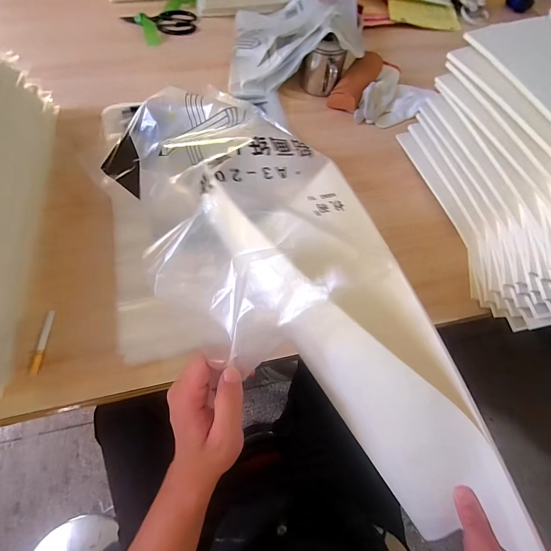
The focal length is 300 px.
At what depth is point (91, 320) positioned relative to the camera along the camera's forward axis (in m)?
0.41

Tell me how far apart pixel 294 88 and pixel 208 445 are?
2.255 feet

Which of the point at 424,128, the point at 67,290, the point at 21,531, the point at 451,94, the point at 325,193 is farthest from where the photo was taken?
the point at 21,531

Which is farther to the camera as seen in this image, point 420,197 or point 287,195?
point 420,197

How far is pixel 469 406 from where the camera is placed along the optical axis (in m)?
0.27

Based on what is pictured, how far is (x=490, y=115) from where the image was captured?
0.42m

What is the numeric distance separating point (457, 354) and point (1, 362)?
5.026 feet

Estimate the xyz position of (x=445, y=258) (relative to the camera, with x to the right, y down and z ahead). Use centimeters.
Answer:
(26.8, -2.7, 46.9)

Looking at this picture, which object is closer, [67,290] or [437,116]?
[67,290]

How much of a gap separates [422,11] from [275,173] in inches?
33.28

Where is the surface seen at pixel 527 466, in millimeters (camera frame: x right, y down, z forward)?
(876, 663, 1034)

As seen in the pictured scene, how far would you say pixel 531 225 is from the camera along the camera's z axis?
0.38 metres

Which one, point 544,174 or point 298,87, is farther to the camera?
point 298,87

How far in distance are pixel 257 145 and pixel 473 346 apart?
56.24 inches

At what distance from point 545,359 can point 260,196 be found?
4.720 ft

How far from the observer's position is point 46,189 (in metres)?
0.47

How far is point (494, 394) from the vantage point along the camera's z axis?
1.26 m

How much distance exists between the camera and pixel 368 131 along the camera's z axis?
610 mm

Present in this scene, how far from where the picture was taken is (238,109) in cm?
35.6

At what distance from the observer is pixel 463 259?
484mm

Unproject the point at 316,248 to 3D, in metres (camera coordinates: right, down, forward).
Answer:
(0.040, -0.027, 0.290)

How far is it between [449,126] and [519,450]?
1171mm

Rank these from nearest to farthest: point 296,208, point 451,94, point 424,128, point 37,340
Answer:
1. point 296,208
2. point 37,340
3. point 451,94
4. point 424,128
